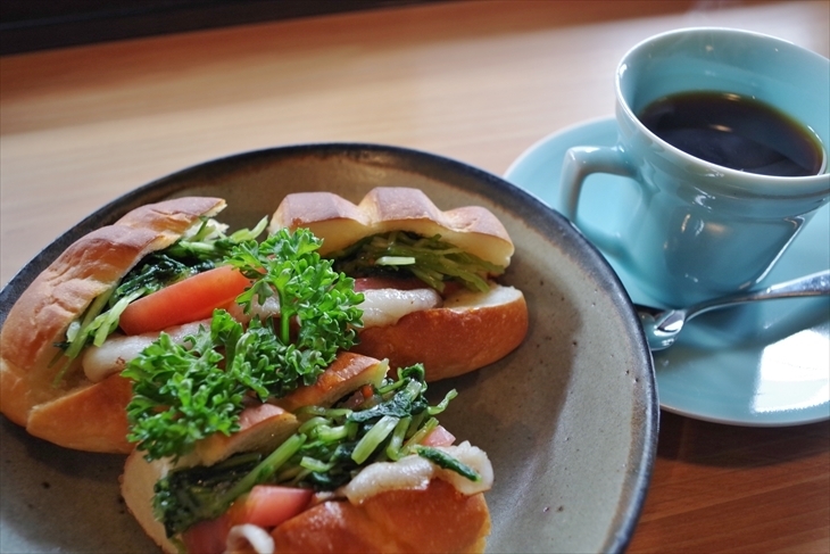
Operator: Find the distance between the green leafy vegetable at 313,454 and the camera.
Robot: Looks like 25.3 cm.
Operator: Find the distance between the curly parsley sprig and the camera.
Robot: Looks like 25.8 cm.
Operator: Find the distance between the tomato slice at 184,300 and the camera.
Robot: Looks like 28.0 cm.
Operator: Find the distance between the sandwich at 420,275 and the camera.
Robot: Looks like 31.2 cm.
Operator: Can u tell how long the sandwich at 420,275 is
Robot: Around 9.1 cm, longest side.
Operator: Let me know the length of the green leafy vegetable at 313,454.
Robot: It's 8.8 cm long.
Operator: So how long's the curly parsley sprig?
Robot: close to 7.5 cm
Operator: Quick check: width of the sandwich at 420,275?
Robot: Approximately 6.1 cm.
